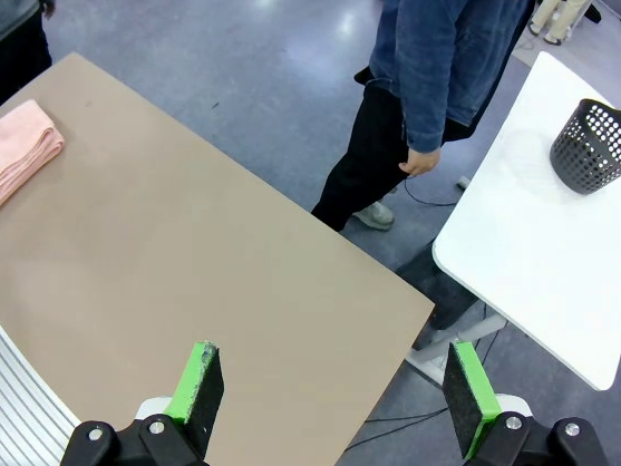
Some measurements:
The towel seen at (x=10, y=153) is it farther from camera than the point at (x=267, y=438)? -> Yes
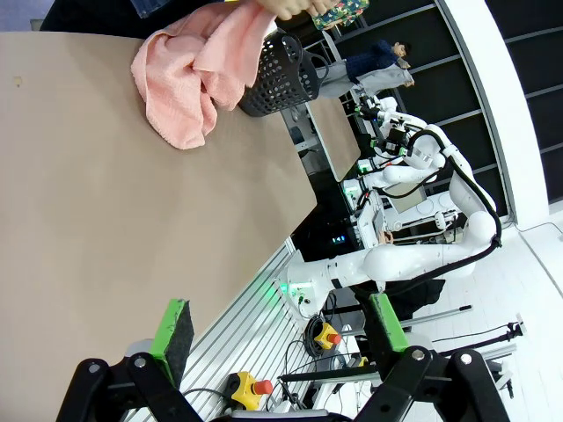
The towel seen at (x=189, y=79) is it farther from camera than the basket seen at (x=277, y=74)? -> No
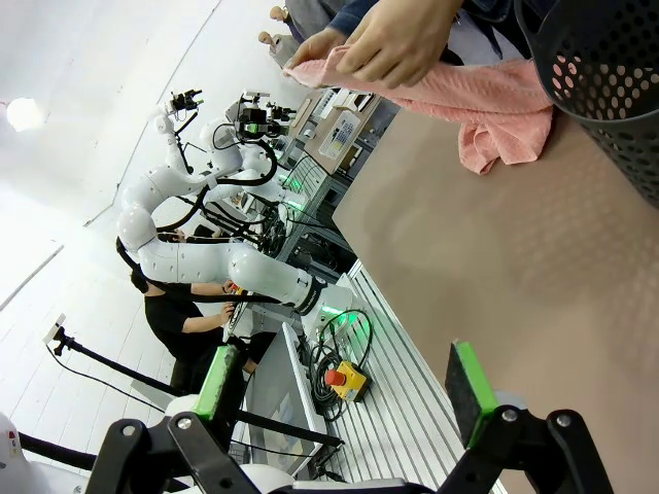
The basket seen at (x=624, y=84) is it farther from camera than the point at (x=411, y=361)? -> No
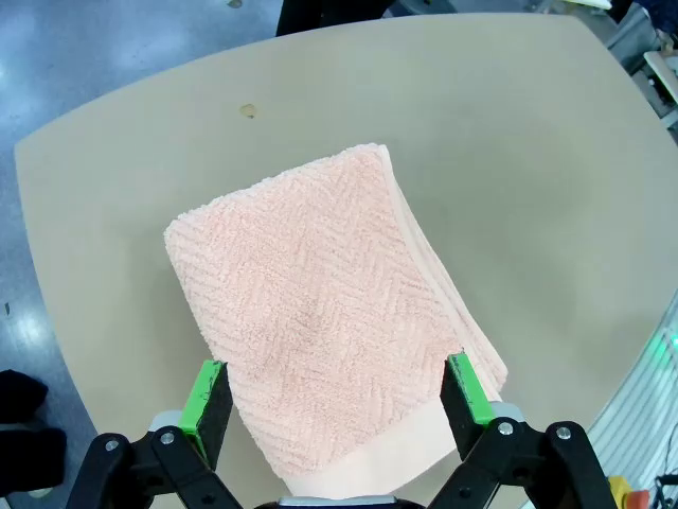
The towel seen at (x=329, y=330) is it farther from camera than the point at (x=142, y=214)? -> No
